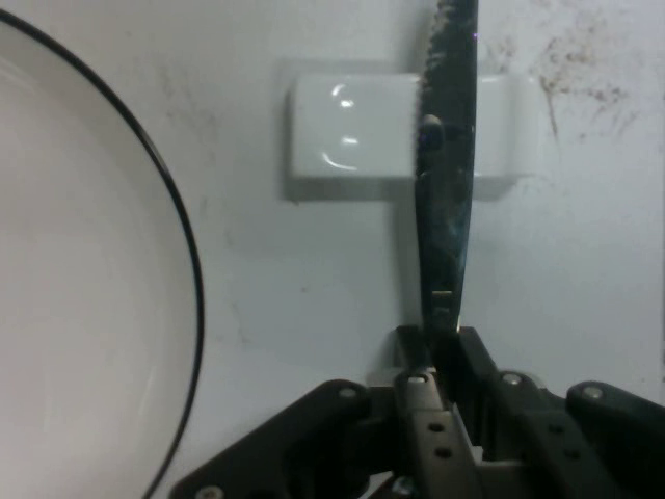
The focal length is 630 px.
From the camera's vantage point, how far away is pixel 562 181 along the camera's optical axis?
195mm

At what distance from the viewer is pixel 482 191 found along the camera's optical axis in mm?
194

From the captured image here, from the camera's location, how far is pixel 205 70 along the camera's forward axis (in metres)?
0.189

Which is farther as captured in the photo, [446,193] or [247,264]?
[247,264]

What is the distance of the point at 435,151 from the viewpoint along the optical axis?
174 mm

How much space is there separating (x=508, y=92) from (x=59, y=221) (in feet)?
0.449

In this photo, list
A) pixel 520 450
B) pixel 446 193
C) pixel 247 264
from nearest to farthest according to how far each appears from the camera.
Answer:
pixel 520 450
pixel 446 193
pixel 247 264

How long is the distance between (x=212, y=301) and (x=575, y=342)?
114 mm

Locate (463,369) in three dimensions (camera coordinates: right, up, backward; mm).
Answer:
(33, -30, -158)

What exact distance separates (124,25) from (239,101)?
40 millimetres

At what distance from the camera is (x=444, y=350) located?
0.569 feet

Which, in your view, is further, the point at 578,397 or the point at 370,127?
the point at 370,127

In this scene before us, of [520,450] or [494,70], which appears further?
[494,70]

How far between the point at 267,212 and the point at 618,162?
10.9 centimetres

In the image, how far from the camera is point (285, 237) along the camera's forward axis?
0.636 ft

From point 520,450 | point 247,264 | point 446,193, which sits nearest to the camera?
point 520,450

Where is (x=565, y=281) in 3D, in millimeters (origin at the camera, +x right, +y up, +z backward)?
(72, -10, -197)

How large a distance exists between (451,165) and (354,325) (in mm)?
58

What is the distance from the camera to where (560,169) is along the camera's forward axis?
0.637 feet

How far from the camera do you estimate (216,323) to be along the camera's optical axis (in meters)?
0.195

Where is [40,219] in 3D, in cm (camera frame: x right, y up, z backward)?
(-8.8, 0.9, -19.0)

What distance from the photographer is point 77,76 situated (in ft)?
0.609

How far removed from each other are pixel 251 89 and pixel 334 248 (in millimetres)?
54
